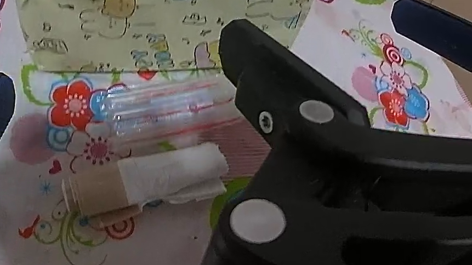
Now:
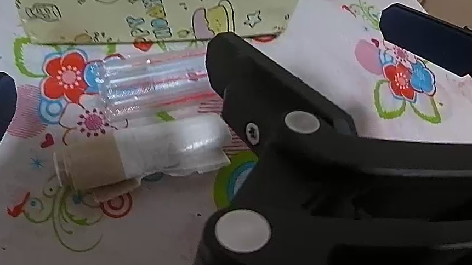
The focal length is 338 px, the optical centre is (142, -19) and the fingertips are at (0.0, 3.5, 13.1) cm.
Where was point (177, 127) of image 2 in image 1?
[178, 156]
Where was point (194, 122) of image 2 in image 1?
[194, 151]
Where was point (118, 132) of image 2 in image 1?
[122, 161]
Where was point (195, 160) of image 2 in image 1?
[194, 188]
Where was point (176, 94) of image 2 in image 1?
[177, 126]
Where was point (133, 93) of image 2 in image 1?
[136, 124]
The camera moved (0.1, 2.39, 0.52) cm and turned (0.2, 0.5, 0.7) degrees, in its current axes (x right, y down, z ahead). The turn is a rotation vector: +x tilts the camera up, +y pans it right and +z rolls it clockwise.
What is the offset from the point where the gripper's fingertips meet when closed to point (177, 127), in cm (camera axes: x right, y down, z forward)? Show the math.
In image 1: (178, 156)
Lens distortion: too large to triangulate
Depth: about 17.2 cm
Right of the camera: about 1.9 cm
Down from the camera: about 8.0 cm
From the fingertips = (right, down, depth) - fingertips = (1.9, 8.0, 17.2) - (0.0, 3.5, 13.1) = (1.9, 4.5, 4.1) cm
Between the fingers? no
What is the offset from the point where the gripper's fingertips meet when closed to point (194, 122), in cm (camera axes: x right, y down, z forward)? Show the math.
In image 1: (194, 151)
Lens distortion: too large to triangulate
Depth: about 17.6 cm
Right of the camera: about 2.9 cm
Down from the camera: about 7.9 cm
From the fingertips = (right, down, depth) - fingertips = (2.9, 7.9, 17.6) - (0.0, 3.5, 13.1) = (2.9, 4.4, 4.5) cm
Between the fingers? no
